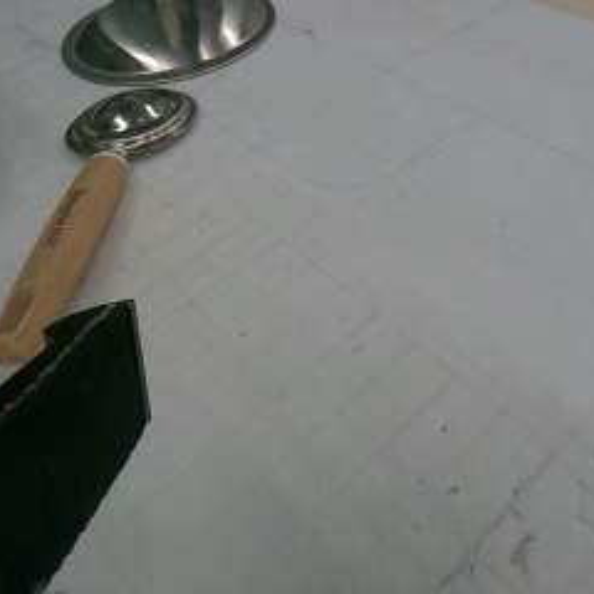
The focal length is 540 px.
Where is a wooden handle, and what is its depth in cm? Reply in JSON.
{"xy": [38, 300], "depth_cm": 19.1}
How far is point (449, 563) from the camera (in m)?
0.15
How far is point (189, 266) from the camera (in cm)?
22.9
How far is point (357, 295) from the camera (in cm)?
21.3
